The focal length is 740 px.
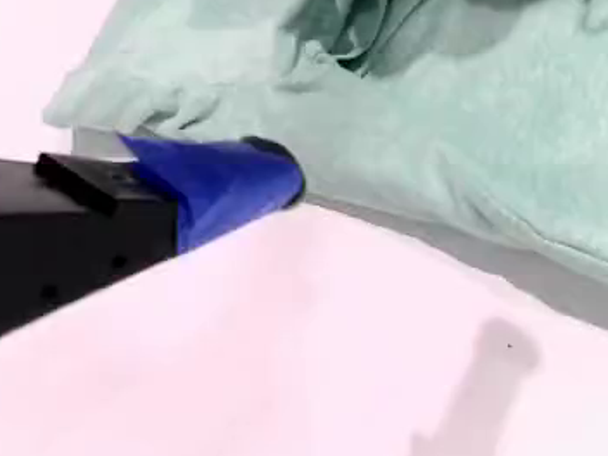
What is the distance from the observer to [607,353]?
14.7cm

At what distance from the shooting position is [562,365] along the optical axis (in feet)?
0.50

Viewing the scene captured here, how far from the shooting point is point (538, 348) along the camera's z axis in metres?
0.16

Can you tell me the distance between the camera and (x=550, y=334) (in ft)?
0.51

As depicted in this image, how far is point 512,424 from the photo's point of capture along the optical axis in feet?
0.51

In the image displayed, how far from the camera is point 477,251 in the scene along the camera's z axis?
0.17 metres
